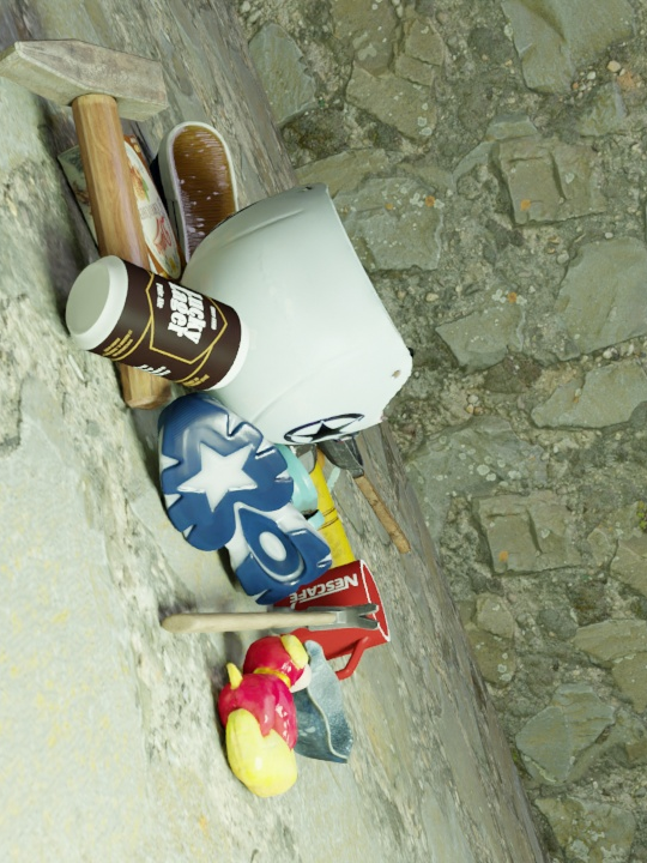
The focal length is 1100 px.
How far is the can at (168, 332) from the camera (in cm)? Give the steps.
Opposite edges: (70, 291), (245, 355)
Physical span across the line of sight ≈ 14.0 cm
Span in pixels = √((245 − 70)² + (355 − 291)²) = 186 px
Distance = focal length × physical span / span in pixels = 1100 × 14.0 / 186 = 82.8 cm
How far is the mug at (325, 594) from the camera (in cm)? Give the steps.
Opposite edges: (301, 587), (354, 672)
Physical span across the line of sight ≈ 10.1 cm
Span in pixels = √((354 − 301)² + (672 − 587)²) = 100 px
Distance = focal length × physical span / span in pixels = 1100 × 10.1 / 100 = 111.1 cm
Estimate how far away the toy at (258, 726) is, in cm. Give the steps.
Opposite edges: (280, 634), (260, 796)
Physical span across the line of sight ≈ 12.7 cm
Span in pixels = √((280 − 260)² + (796 − 634)²) = 163 px
Distance = focal length × physical span / span in pixels = 1100 × 12.7 / 163 = 85.7 cm
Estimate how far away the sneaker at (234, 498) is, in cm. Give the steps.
Opposite edges: (189, 394), (273, 603)
Physical span across the line of sight ≈ 19.8 cm
Span in pixels = √((273 − 189)² + (603 − 394)²) = 225 px
Distance = focal length × physical span / span in pixels = 1100 × 19.8 / 225 = 96.8 cm
